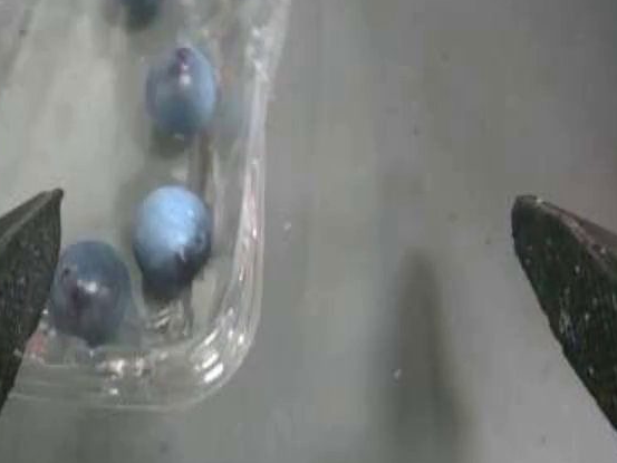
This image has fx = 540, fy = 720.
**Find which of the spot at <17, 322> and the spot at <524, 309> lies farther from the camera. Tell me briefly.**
I think the spot at <524, 309>.

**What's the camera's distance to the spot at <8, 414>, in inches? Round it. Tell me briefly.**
5 inches.

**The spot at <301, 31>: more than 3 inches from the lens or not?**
Yes.

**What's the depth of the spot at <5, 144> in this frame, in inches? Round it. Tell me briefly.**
6 inches, roughly.

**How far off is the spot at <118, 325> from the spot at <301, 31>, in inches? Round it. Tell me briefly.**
It's about 4 inches.

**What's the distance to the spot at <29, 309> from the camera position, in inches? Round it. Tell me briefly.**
It's roughly 4 inches from the lens.

